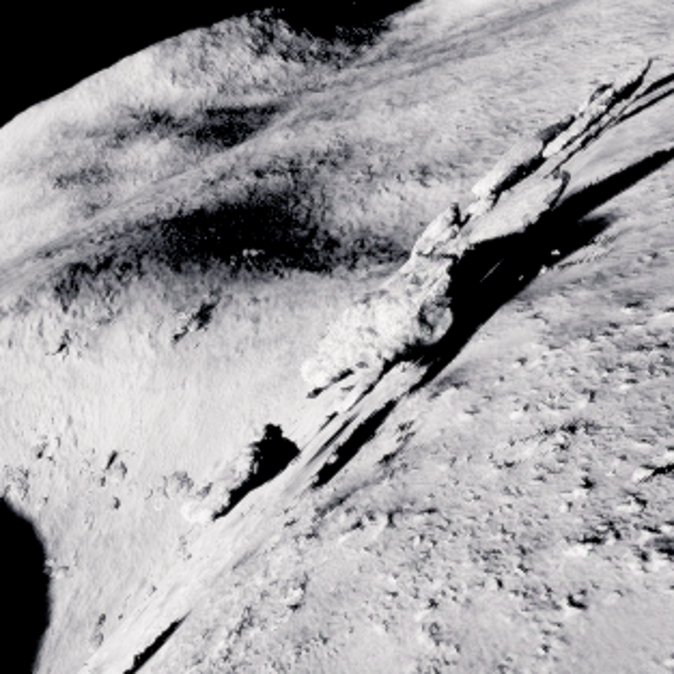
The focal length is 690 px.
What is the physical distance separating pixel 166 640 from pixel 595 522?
3849 millimetres

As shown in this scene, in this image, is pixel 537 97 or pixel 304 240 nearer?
pixel 304 240

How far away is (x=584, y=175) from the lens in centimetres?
807

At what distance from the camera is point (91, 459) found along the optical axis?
5512cm

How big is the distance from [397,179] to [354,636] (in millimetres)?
77251

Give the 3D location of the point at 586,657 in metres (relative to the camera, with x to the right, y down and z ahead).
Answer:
(0.70, 0.91, 1.84)

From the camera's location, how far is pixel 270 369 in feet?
155

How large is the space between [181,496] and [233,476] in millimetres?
39720

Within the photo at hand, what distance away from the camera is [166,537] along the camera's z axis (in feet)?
132

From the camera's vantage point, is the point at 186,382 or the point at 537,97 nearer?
the point at 186,382

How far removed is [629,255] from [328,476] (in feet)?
8.87

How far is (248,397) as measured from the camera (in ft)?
152

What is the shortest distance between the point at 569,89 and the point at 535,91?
6.28 m

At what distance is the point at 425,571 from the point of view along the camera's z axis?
2.62 metres

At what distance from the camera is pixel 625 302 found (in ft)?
13.3

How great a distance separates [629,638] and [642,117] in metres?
9.07

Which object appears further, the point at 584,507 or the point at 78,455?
the point at 78,455

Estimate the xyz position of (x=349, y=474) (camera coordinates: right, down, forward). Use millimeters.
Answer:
(88, 949, 4594)

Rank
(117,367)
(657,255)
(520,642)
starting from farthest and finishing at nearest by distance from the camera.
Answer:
(117,367)
(657,255)
(520,642)

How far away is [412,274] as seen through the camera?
18.1ft

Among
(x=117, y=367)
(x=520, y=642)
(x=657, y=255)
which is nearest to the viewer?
(x=520, y=642)

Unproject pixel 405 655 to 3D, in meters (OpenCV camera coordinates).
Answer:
(0.23, 1.08, 2.23)

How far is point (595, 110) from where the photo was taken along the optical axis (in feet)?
32.7
